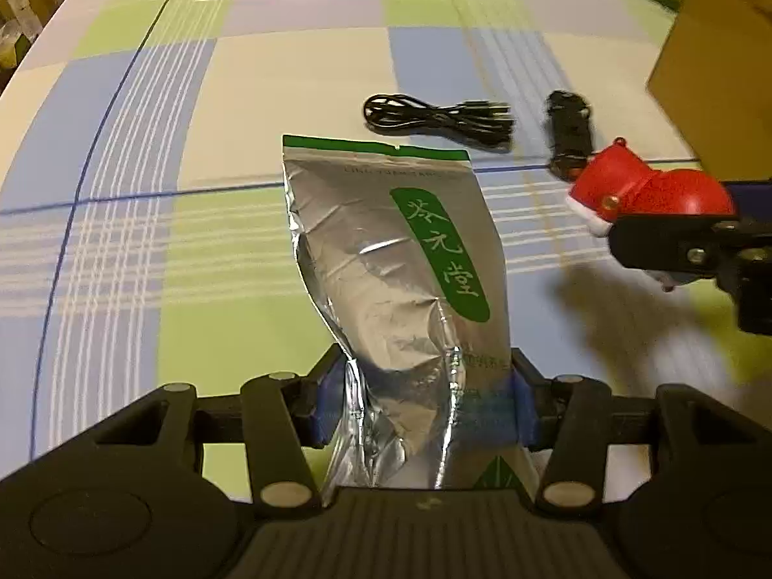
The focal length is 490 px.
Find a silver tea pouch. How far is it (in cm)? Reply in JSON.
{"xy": [396, 239], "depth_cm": 14.4}
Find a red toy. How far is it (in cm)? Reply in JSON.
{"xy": [615, 184], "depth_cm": 17.2}
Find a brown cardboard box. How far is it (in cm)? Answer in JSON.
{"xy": [766, 87], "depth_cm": 25.3}
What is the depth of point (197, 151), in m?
0.276
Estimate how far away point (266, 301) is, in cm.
22.4
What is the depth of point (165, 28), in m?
0.353
